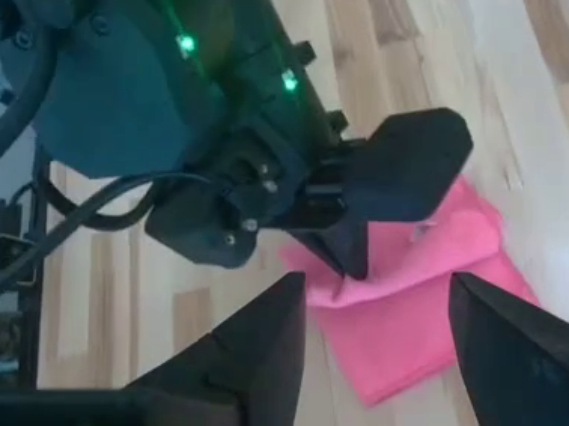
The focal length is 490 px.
What move in the plane at right angles to the fingers makes the tool tip face the pink cloth near 381,313 head-on? Use metres. Round it.
right by 0.03; down by 0.15
find the forward offset of the pink cloth near 381,313 from the fingertips along the approach axis
Use metres. Round it. Number only.
0.23
